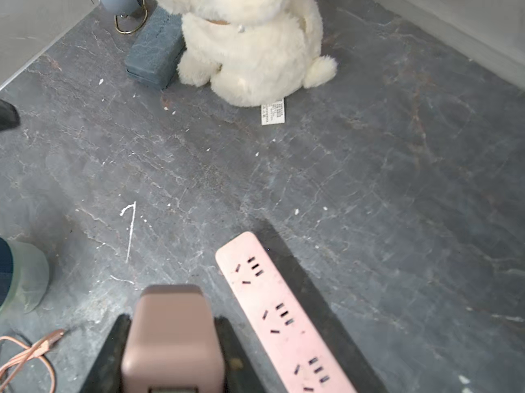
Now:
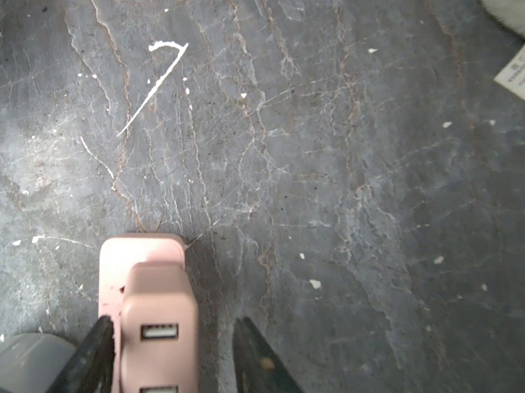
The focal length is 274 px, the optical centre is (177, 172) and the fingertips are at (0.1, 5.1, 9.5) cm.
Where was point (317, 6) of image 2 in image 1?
[177, 149]
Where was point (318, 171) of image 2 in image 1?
[219, 213]
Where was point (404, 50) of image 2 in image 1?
[220, 140]
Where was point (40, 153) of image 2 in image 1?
[96, 296]
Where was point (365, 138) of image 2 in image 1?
[228, 184]
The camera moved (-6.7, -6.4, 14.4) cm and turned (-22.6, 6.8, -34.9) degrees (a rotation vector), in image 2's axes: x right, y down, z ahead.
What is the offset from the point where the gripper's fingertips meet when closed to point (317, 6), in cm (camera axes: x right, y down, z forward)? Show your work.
Match in image 1: (177, 149)
Lens distortion: small
With the camera's turn undone = (177, 149) rotated by (22.6, -6.8, 34.9) degrees = (194, 31)
Shift in x = 194 - 317 = -123 px
Pixels from centre = 194 - 177 = 17 px
Depth = (focal length · move right - pixels from centre · move ahead) / shift = (274 · (-6.7) - 17 · 14.4) / (-123) = (-1835.8 - 244.8) / (-123) = -2080.6 / (-123) = 16.9 cm
Right of the camera ≈ 8.7 cm
Down from the camera ≈ -9.6 cm
Offset = (right, down, depth) - fingertips = (8.7, -9.6, 16.9) - (0.1, 5.1, 9.5) = (8.6, -14.7, 7.4) cm
If I closed now, would that point be between the fingertips? no
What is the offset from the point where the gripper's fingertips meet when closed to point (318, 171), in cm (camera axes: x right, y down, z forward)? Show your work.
Match in image 1: (219, 213)
Lens distortion: small
With the camera's turn undone = (219, 213) rotated by (22.6, -6.8, 34.9) degrees = (189, 117)
Shift in x = 189 - 318 = -129 px
Pixels from centre = 189 - 177 = 12 px
Depth = (focal length · move right - pixels from centre · move ahead) / shift = (274 · (-6.7) - 12 · 14.4) / (-129) = (-1835.8 - 172.8) / (-129) = -2008.6 / (-129) = 15.6 cm
Right of the camera = (x - centre x) · depth / focal length = (318 - 177) · 15.6 / 274 = 8.0 cm
Down from the camera = (y - centre y) · depth / focal length = (171 - 172) · 15.6 / 274 = -0.1 cm
Offset = (right, down, depth) - fingertips = (8.0, -0.1, 15.6) - (0.1, 5.1, 9.5) = (7.9, -5.2, 6.1) cm
If I closed now, would that point be between the fingertips? no
